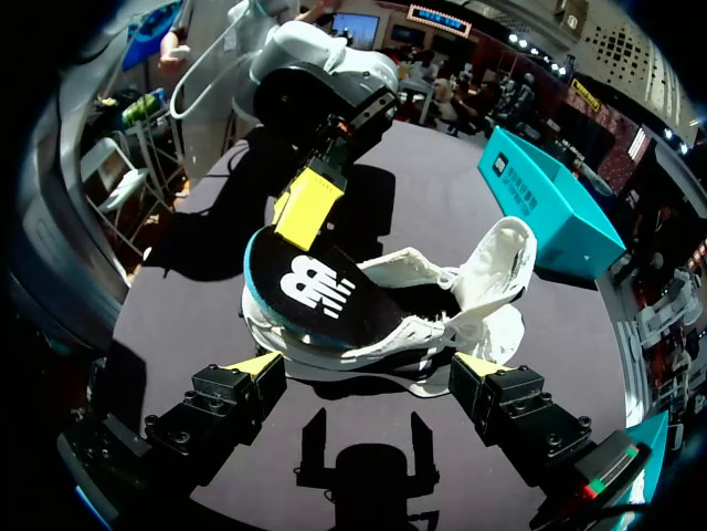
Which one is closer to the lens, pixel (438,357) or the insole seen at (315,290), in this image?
insole seen at (315,290)
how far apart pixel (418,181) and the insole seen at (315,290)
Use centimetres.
40.5
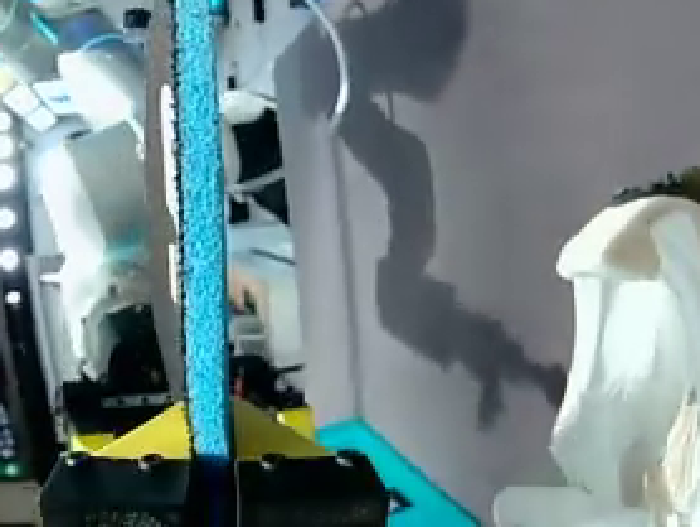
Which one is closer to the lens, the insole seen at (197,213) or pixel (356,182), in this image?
insole seen at (197,213)
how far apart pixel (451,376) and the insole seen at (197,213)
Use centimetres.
53.4
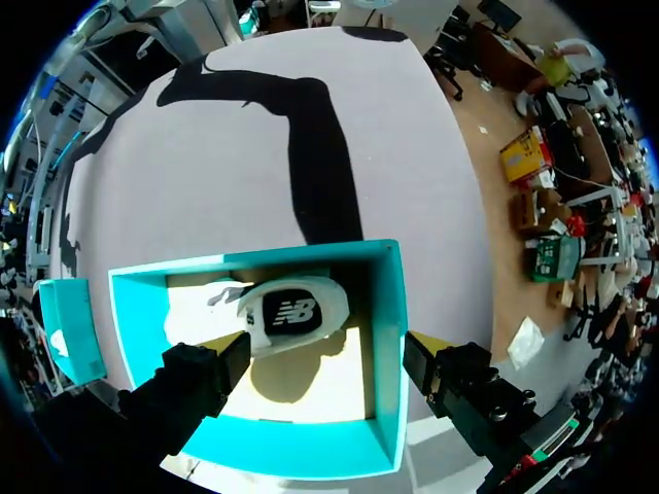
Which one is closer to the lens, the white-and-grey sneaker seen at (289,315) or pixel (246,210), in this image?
white-and-grey sneaker seen at (289,315)
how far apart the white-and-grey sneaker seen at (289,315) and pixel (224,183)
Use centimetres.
24.7
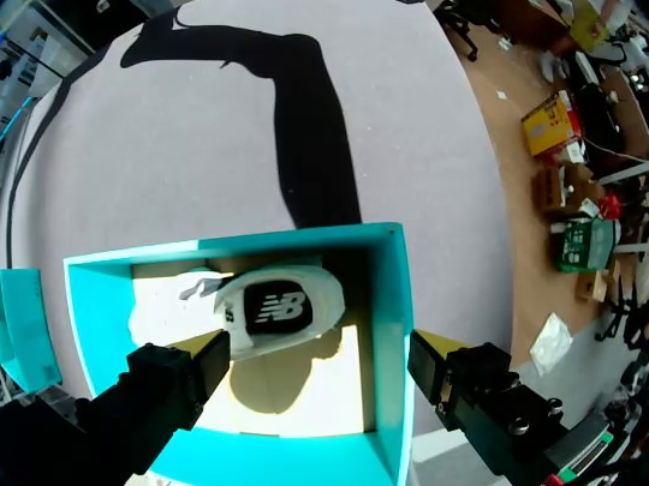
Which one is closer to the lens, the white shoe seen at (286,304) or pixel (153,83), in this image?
white shoe seen at (286,304)
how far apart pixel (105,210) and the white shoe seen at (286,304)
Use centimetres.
37.6
